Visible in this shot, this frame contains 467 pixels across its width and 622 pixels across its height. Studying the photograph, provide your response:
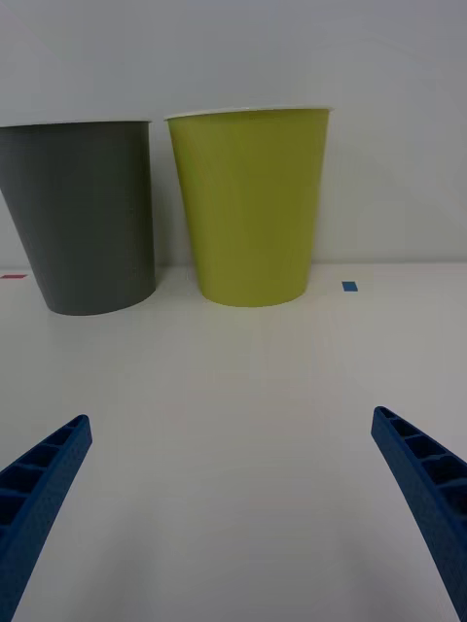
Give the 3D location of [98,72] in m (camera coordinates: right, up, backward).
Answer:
(-0.189, 0.339, -0.534)

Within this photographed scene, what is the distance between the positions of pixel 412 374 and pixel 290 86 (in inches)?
16.50

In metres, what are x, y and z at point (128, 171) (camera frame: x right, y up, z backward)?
(-0.122, 0.166, -0.449)

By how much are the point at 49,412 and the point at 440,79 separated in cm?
62.1

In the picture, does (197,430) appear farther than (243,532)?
Yes

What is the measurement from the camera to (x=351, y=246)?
632mm

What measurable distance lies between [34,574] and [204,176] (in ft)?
1.253

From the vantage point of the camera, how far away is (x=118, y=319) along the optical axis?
486 mm

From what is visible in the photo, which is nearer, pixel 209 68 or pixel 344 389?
pixel 344 389

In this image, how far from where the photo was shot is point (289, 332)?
17.00 inches

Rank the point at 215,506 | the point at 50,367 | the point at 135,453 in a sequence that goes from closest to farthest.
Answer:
1. the point at 215,506
2. the point at 135,453
3. the point at 50,367

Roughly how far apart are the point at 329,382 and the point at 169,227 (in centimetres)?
41.1

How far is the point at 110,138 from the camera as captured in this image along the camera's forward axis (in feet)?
1.357

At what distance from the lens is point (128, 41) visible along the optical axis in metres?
0.513

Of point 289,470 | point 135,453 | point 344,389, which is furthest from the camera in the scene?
point 344,389

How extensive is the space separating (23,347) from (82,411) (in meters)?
0.161

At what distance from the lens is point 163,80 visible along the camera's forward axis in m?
0.533

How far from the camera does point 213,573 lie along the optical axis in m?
0.197

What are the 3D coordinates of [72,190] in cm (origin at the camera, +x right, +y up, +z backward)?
(-17.6, 13.4, -41.9)

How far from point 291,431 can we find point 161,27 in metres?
0.535

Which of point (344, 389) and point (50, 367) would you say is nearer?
point (344, 389)

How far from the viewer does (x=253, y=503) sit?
0.234m

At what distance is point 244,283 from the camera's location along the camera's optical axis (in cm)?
48.4
